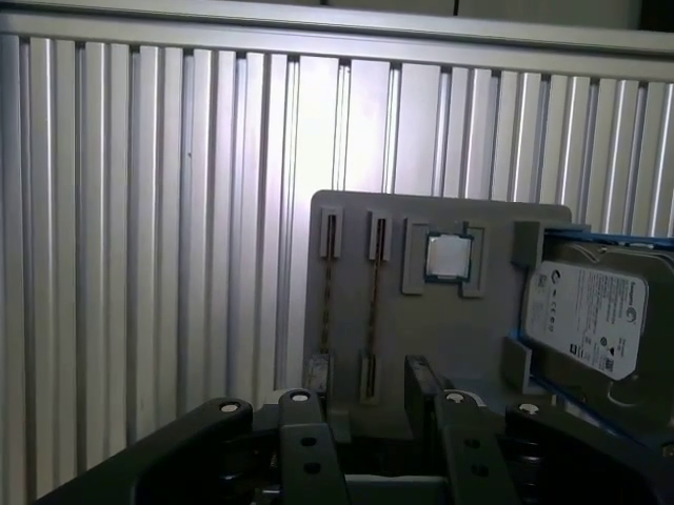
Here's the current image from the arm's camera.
Point x=22, y=72 is at a depth of 0.310 m.
The estimated depth of the ram @ x=375, y=304 from the camera is 0.321 m.
Seen from the camera, point x=43, y=143 lies at a depth of 0.314 m.
The distance from the camera to point x=7, y=262 comes out to 0.322 m.
Point x=412, y=331 lies at roughly 0.328 m from the camera.
